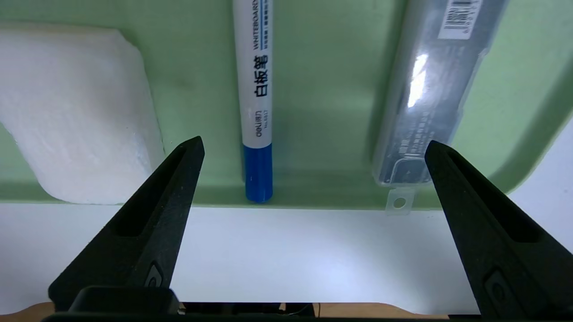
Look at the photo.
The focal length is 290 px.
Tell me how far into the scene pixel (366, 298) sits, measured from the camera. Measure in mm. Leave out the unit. 270
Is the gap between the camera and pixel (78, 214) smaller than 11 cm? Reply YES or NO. NO
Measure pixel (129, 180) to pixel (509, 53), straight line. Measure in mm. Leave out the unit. 198
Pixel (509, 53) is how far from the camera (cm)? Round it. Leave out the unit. 14
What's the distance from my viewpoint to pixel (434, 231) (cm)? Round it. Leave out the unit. 22
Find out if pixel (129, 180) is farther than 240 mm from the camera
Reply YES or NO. NO
